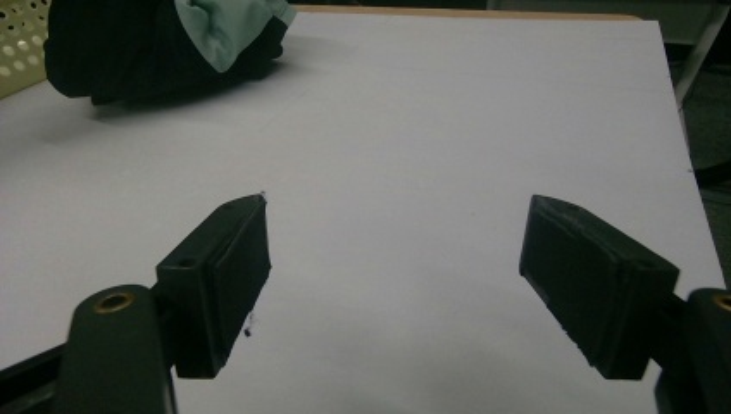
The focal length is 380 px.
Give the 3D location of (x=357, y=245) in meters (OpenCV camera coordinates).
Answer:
(-0.004, 0.020, 0.195)

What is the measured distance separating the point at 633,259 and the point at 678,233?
15.3cm

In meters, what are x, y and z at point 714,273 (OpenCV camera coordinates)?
(0.154, 0.029, 0.164)

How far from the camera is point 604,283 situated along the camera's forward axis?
74 mm

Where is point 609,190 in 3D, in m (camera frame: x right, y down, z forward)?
(0.136, -0.009, 0.208)

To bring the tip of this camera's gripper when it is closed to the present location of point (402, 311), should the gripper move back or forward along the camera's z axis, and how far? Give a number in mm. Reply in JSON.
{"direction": "forward", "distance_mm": 52}

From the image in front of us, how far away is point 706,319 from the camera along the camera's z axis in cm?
6.0

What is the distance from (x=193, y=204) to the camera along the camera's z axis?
23.0cm

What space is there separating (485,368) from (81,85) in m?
0.351

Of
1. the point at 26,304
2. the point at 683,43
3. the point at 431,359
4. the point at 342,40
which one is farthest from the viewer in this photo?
the point at 683,43

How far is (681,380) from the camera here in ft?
0.209

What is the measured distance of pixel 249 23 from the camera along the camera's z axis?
0.321m

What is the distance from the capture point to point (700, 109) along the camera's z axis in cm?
144.0

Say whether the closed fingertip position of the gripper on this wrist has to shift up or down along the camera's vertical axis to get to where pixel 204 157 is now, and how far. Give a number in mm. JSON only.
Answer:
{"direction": "up", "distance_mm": 42}

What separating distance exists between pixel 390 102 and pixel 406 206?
0.404 feet

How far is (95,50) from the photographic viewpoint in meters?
0.286

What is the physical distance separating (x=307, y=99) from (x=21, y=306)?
0.230m

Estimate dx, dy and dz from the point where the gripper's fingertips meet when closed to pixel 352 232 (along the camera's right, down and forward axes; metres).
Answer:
(-0.015, 0.007, 0.089)

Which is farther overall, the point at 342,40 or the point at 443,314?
the point at 342,40

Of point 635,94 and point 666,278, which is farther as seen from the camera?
point 635,94

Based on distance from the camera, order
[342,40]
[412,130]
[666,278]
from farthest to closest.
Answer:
[342,40], [412,130], [666,278]

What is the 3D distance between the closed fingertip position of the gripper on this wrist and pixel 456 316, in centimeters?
7.0

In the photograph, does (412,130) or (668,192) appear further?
(412,130)

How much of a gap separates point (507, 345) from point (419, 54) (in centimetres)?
30.3

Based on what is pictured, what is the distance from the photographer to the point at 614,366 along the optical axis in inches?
2.90

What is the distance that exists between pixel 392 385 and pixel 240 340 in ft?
0.221

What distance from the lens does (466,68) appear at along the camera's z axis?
0.337 m
